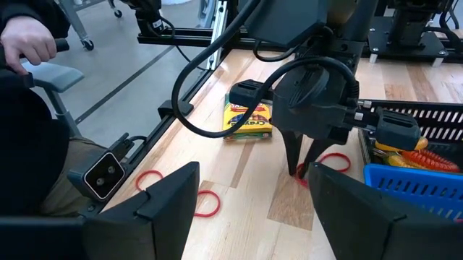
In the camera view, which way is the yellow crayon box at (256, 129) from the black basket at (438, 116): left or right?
left
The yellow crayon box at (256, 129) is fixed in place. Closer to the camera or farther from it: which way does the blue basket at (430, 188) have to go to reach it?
farther
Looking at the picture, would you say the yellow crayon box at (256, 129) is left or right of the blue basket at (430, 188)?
left
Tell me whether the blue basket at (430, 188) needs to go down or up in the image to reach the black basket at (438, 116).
up
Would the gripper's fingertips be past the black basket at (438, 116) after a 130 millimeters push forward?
nope
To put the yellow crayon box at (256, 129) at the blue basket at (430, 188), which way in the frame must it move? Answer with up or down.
down
